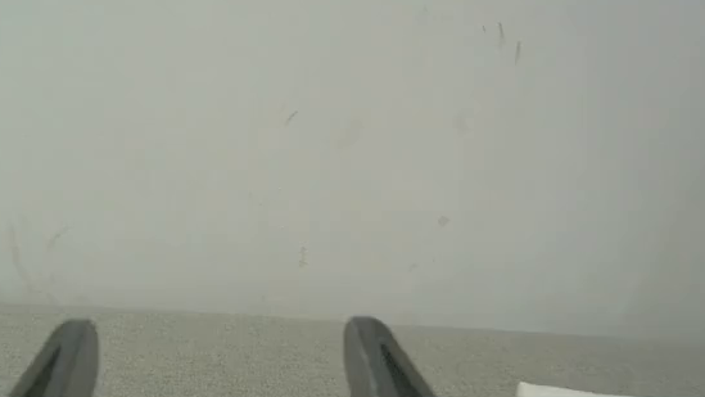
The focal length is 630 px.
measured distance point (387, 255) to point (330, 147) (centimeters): 12.1
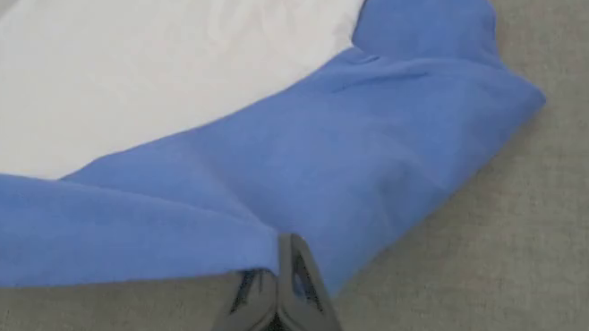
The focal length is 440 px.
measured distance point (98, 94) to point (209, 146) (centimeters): 9.7
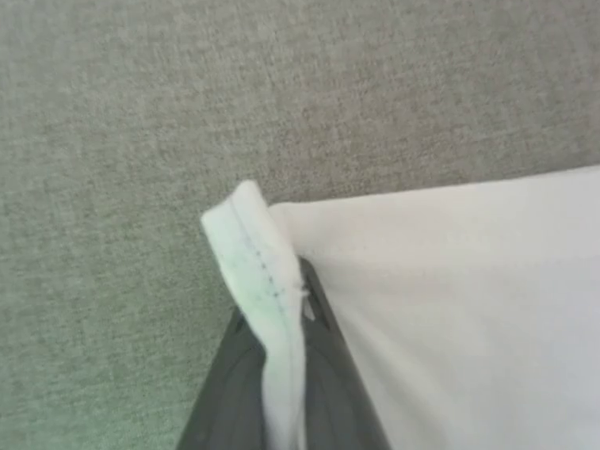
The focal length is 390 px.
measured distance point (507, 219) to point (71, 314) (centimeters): 12.1
